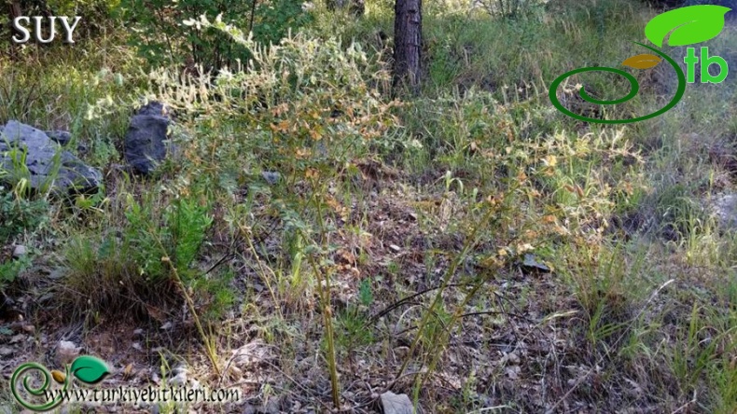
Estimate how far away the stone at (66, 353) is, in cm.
267.6
